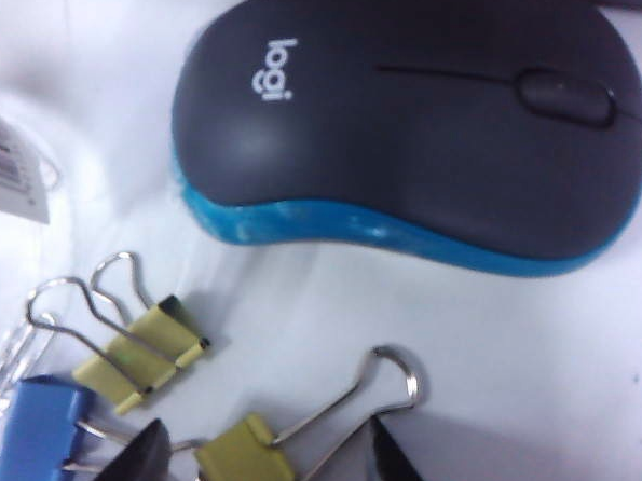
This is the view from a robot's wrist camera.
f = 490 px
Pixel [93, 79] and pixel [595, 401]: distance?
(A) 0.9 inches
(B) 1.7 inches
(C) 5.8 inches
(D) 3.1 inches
C
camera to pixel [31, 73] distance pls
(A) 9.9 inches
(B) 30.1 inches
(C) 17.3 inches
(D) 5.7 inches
D
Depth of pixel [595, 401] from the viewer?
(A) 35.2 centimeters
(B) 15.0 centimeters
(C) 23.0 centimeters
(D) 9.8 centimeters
D
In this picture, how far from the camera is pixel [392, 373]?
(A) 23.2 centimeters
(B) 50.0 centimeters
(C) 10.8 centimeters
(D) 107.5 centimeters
C
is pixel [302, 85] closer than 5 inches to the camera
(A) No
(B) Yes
B
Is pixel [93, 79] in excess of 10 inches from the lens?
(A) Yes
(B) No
B
